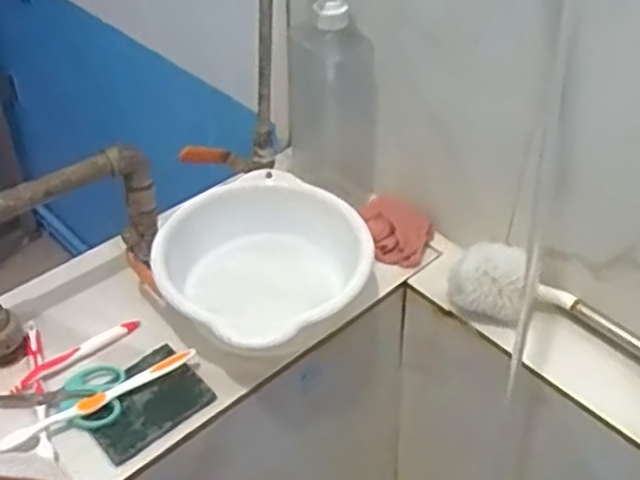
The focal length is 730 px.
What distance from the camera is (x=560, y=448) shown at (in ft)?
2.237

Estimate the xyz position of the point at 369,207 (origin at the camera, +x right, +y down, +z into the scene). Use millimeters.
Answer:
(55, -38, 833)

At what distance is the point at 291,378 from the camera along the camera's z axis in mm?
721

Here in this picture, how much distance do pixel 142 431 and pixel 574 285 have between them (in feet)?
1.379

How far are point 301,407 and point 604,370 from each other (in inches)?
11.48

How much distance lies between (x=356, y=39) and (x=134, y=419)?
416 millimetres

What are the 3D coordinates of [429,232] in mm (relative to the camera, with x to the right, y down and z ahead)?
(118, -9, 799)

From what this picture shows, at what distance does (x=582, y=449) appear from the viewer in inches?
25.99

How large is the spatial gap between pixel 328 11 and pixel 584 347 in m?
0.406

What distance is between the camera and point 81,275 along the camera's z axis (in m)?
0.773

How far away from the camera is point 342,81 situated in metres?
0.751

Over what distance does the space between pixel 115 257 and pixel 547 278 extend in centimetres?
45.0

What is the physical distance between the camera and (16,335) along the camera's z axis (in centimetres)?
67.1

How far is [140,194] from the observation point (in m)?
0.686

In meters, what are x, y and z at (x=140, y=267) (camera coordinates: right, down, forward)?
(-0.178, 0.026, 0.715)

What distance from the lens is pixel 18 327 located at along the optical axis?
2.199 feet

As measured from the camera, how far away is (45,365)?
0.656 metres
